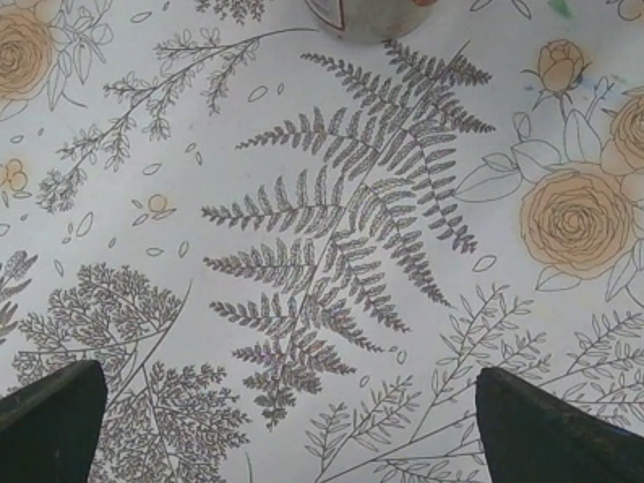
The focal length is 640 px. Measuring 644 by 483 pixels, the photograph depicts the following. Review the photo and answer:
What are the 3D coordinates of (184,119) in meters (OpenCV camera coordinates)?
(-0.055, -0.049, 0.258)

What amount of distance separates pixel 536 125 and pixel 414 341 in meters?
0.091

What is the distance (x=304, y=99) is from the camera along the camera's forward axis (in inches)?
9.95

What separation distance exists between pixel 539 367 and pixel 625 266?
0.155 feet

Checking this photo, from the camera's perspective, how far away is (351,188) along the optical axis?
0.247 m

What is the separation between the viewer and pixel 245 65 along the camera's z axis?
25.7 centimetres

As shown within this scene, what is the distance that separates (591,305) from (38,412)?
0.194 meters

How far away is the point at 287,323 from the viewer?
245 millimetres

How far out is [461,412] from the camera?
234 mm

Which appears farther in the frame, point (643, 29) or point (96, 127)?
point (96, 127)

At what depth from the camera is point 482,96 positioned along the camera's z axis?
24.5cm

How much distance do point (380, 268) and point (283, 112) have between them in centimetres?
7.2

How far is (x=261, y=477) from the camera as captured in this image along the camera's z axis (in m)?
0.240

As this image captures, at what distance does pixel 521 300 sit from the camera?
236 mm

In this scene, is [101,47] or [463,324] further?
[101,47]

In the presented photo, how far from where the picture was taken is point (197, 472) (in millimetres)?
243

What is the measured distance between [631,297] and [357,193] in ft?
0.348

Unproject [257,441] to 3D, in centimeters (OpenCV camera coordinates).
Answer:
(-2.5, 7.8, 24.2)

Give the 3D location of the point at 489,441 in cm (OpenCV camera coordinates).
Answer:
(3.7, 4.4, 13.9)

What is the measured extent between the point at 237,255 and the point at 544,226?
4.55 inches
